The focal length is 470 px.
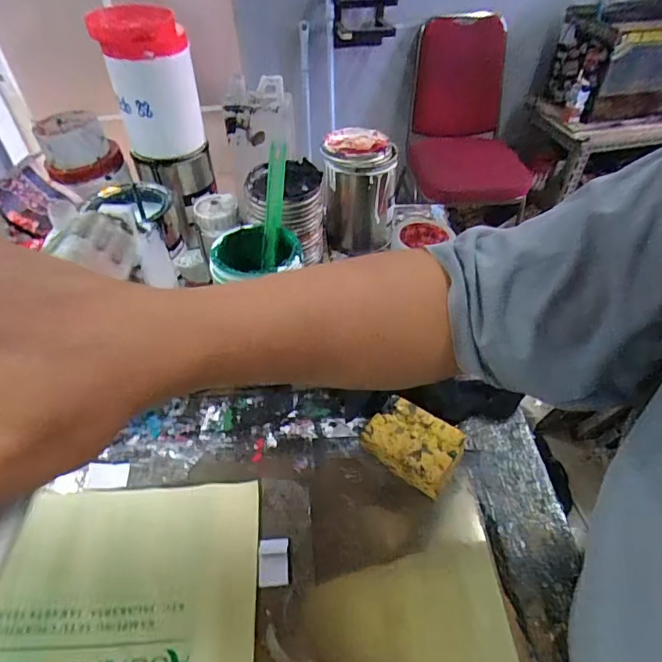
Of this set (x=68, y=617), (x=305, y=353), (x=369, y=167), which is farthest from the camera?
(x=369, y=167)

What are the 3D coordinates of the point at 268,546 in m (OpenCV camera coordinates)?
(-0.058, 0.202, 0.436)

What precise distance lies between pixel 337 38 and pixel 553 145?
1.13m

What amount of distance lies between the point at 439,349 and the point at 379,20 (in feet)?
5.86

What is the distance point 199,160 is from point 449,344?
505 millimetres

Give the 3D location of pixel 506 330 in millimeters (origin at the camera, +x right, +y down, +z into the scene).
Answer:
(109, 0, 291)

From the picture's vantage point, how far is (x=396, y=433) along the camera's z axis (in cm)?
48.8

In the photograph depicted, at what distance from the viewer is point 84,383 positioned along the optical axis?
162mm

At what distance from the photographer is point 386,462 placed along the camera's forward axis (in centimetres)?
48.1

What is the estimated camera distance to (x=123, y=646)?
0.38m

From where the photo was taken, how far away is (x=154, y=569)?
0.42 metres

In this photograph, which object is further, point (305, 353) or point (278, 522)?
point (278, 522)

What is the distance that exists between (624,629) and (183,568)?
13.41 inches

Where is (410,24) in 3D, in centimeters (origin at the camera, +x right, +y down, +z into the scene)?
(29.5, -113.2, 172.2)

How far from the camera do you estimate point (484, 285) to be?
0.29m

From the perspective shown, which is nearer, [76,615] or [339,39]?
[76,615]

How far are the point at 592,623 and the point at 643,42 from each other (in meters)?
2.02

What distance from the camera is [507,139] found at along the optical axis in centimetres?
205.1

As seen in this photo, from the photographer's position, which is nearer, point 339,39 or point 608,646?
point 608,646

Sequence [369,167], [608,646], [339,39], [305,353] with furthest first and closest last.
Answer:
[339,39] > [369,167] > [608,646] > [305,353]

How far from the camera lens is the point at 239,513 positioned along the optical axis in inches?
18.05

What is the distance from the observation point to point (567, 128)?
178.0 cm

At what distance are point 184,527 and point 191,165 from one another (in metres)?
0.48
